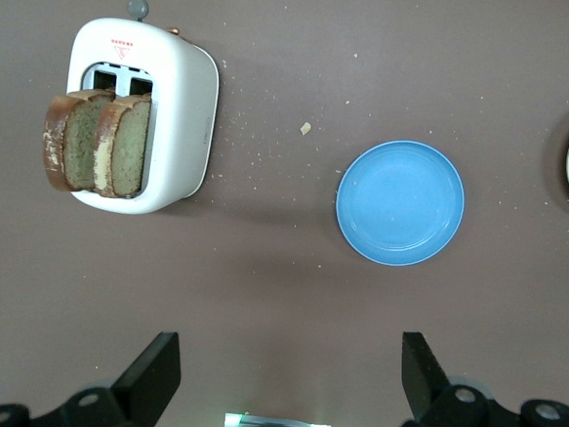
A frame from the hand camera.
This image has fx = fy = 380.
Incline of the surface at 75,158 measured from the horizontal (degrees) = 88°
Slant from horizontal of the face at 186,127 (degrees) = 88°
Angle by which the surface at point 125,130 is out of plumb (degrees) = 4°
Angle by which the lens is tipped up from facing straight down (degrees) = 15°
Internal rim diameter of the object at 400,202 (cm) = 19 cm
